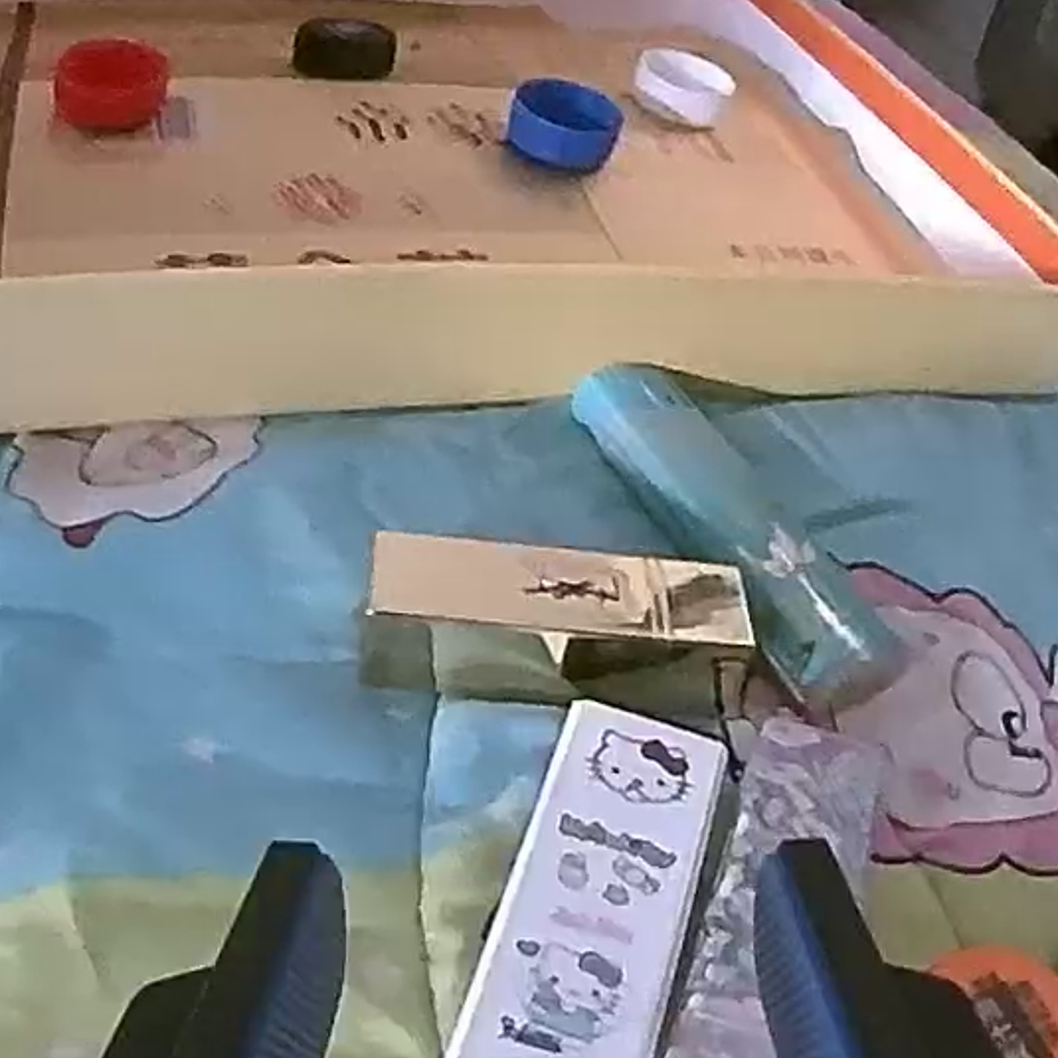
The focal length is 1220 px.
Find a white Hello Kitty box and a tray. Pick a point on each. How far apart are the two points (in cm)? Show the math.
White Hello Kitty box: at (580, 969), depth ≈ 14.8 cm
Tray: at (416, 366), depth ≈ 22.6 cm
Offset across the image ≈ 9.3 cm
Depth offset = 22.6 - 14.8 = 7.8 cm
Total distance = sqrt(offset across the image^2 + depth offset^2) = sqrt(9.3^2 + 7.8^2) = 12.1 cm
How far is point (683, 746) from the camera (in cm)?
17.7
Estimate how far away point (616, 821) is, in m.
0.17
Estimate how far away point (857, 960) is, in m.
0.10
